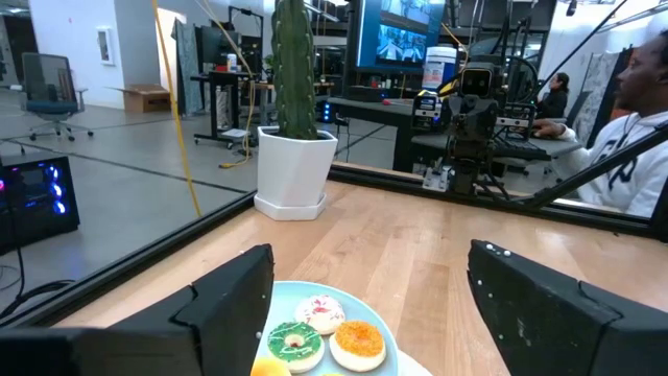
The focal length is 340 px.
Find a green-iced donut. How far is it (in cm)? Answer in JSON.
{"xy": [295, 339], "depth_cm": 29.7}
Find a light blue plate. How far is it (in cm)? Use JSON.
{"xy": [290, 291], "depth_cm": 36.5}
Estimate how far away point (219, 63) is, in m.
4.274
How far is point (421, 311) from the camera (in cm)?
37.5
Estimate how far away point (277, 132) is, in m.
0.585
